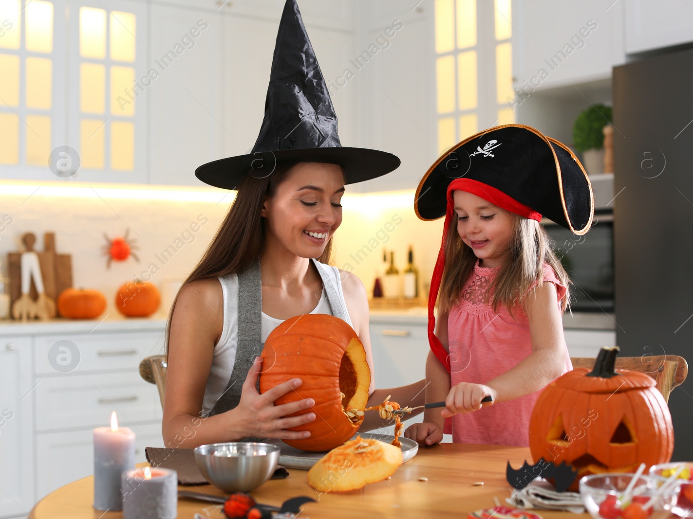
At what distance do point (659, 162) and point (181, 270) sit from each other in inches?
99.4

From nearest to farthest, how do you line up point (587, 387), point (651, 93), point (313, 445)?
1. point (587, 387)
2. point (313, 445)
3. point (651, 93)

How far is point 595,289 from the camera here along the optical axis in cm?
291

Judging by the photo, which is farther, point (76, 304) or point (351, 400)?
point (76, 304)

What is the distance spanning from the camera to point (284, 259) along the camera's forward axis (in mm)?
1687

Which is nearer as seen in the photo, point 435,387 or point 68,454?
point 435,387

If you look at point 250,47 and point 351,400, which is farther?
point 250,47

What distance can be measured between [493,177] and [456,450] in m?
0.62

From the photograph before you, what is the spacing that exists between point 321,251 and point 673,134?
5.65 ft

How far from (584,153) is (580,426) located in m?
2.31

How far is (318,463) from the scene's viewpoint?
3.52 feet

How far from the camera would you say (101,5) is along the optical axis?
11.6 feet

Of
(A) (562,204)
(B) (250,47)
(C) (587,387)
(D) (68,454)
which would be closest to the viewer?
(C) (587,387)

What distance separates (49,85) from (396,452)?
2.94m

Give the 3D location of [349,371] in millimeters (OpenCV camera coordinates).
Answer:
(6, 215, 1380)

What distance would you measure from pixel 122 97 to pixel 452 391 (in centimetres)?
289

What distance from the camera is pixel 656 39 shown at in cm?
279

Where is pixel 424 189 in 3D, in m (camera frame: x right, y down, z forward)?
(0.19, -0.17, 1.79)

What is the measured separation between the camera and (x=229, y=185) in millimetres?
1742

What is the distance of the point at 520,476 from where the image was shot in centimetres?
104

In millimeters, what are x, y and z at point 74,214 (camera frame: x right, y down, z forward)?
(-1403, -231, 3740)

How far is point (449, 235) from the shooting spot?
72.6 inches

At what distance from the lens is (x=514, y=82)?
3331mm
